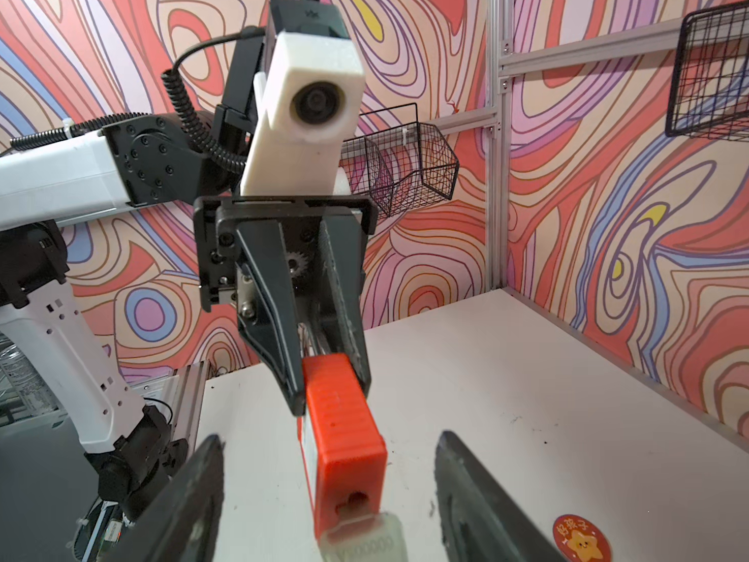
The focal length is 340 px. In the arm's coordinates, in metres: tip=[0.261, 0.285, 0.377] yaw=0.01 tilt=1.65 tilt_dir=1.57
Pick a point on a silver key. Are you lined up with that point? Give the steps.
Silver key: at (365, 535)
Going straight down, the gripper lands at: (325, 476)
Gap right in the image ≈ 0.009 m
Gap up in the image ≈ -0.005 m
Image right, in the arm's axes = (cos(yaw), sin(yaw)) = (cos(0.01), sin(0.01)) = (1.000, 0.010)
Image up, in the arm's axes = (-sin(yaw), cos(yaw)) = (-0.010, 1.000)
Move = gap right · image right + gap up · image up = 0.009 · (1.000, 0.010) + (-0.005) · (-0.010, 1.000) = (0.009, -0.005) m
Goal = tip + move = (0.261, 0.285) + (0.009, -0.005) = (0.270, 0.280) m
Distance to move = √(0.009² + (-0.005)²) = 0.010 m
Lined up (within 0.02 m)? 0.010 < 0.02, so yes
